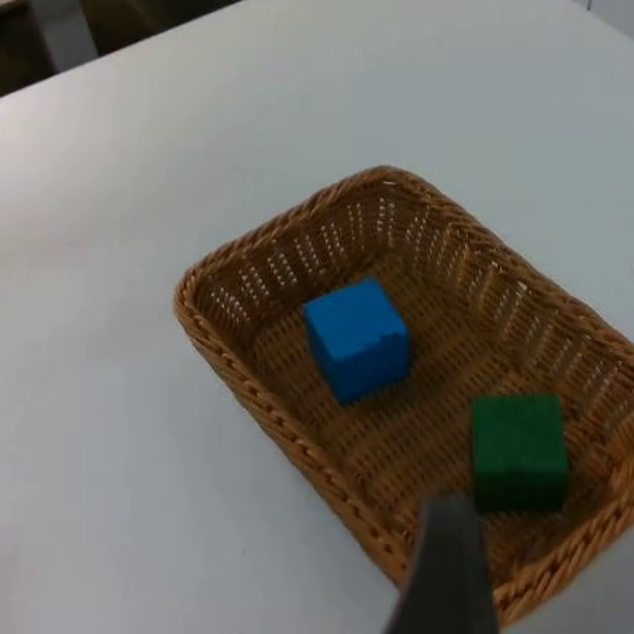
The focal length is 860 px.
Question: Considering the location of the basket near (x=492, y=327), what displacement along the camera's left/right, up/down and forward/back would the blue cube near (x=358, y=337) need to reach it?
Answer: Right: 88 millimetres, then up: 6 millimetres, then forward: 51 millimetres.

Question: relative to the blue cube near (x=358, y=337), is the green cube near (x=520, y=464) left or right in the picture?
Answer: Right.

Question: If the robot picked up the basket near (x=492, y=327), which way would it have to carry it in the image to reach the green cube near (x=520, y=464), down or up?
Answer: Down.

